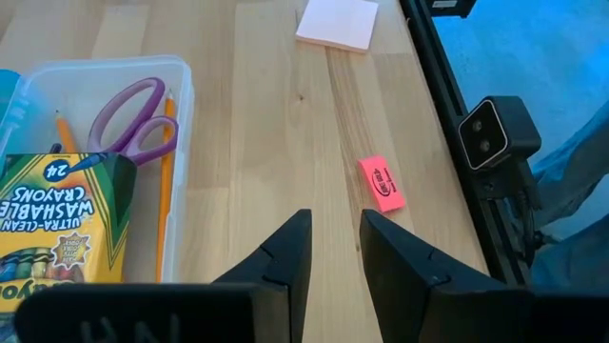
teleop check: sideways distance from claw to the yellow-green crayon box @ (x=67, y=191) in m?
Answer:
left by 0.16 m
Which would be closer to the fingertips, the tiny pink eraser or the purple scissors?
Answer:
the tiny pink eraser
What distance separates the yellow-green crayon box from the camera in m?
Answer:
0.19 m
